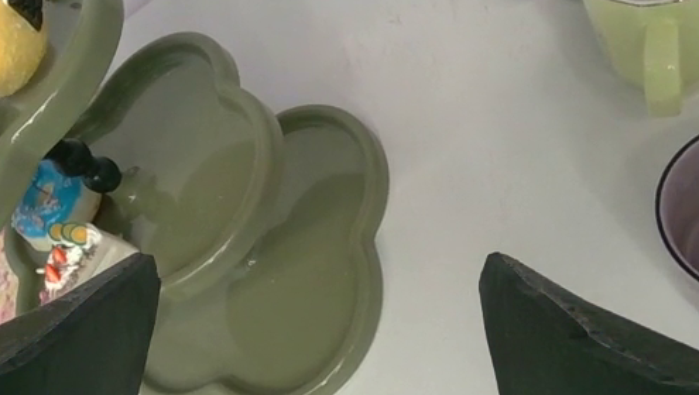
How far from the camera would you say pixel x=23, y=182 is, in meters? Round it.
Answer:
about 0.26 m
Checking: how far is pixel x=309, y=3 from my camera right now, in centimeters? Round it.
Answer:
about 59 cm
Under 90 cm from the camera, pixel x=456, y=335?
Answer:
yes
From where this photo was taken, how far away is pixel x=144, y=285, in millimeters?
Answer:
about 135 mm
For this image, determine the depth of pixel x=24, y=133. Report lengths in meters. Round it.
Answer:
about 0.26 m
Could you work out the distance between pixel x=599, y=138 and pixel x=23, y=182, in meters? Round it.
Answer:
about 0.34 m
